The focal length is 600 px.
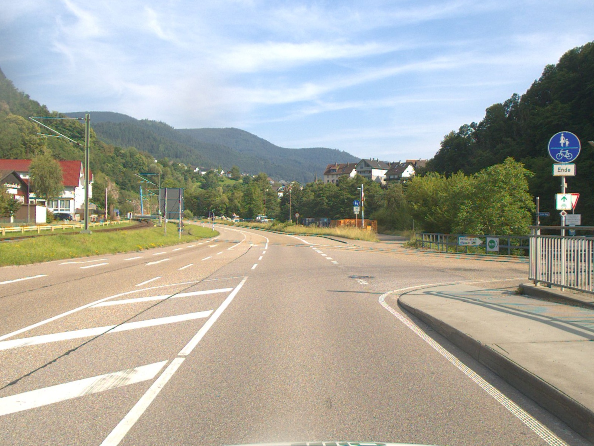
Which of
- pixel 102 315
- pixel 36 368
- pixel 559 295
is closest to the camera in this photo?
pixel 36 368

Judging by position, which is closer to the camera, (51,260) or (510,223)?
(51,260)

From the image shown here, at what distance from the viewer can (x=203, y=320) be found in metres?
9.52

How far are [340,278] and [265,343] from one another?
30.8 ft

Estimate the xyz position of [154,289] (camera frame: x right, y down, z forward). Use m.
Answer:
(-3.32, 1.48, 14.03)

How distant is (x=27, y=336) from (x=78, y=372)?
7.83 feet

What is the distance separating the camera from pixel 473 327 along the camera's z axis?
7.78 metres

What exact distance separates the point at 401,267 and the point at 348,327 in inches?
524

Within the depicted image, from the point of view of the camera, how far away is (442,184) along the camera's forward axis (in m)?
61.4

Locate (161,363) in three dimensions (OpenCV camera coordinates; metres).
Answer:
(-1.49, 1.47, 6.65)

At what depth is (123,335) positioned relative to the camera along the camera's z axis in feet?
27.2

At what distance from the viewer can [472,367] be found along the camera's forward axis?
253 inches

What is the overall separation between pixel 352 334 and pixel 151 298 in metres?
5.50

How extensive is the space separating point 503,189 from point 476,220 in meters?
3.74

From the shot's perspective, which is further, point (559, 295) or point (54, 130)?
point (54, 130)

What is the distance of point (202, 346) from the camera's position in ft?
25.0

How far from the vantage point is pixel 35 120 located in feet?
125

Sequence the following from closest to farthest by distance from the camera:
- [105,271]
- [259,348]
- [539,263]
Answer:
[259,348] < [539,263] < [105,271]

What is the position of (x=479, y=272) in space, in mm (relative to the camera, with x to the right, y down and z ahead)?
(6122, 1586, 20048)

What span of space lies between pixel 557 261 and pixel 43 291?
11064 mm

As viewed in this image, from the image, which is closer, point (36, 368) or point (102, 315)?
point (36, 368)

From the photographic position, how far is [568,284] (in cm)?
1101

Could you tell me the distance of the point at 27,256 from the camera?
2324cm
